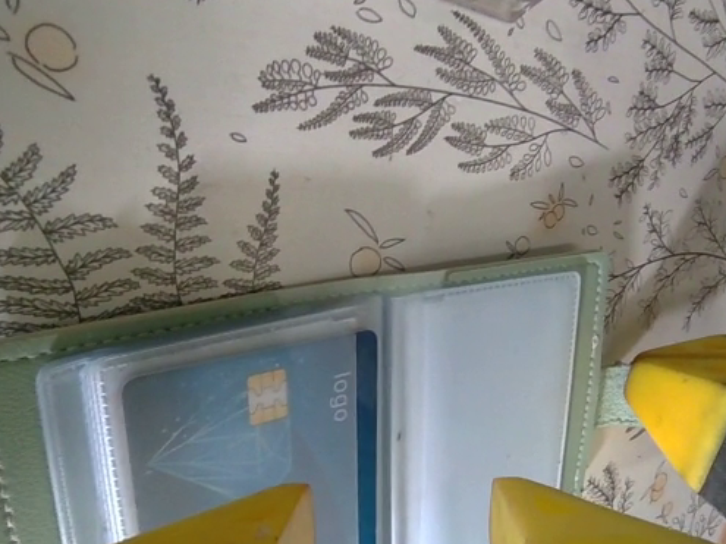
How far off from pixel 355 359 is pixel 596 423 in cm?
11.5

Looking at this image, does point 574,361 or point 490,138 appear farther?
point 574,361

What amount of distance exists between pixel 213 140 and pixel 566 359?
0.119 metres

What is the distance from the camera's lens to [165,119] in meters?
0.108

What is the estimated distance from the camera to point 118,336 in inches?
4.29

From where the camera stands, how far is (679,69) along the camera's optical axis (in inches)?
7.26

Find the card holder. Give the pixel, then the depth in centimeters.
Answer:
[483, 402], 15.4 centimeters

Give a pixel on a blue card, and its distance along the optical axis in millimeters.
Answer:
[248,439], 119 millimeters

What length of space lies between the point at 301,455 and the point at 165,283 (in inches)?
1.86

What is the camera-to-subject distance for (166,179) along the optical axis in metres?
0.111

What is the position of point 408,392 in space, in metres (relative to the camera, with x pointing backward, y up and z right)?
(-0.139, -0.030, 0.011)

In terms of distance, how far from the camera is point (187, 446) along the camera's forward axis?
0.372ft

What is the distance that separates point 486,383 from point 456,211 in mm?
47

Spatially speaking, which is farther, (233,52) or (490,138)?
(490,138)

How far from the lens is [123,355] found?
0.106 m

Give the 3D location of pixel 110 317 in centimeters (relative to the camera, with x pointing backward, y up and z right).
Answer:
(-11.0, -0.9, -4.8)

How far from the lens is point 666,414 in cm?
16.4

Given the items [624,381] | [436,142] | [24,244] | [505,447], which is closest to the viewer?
[24,244]

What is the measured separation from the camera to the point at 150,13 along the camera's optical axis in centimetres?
10.4
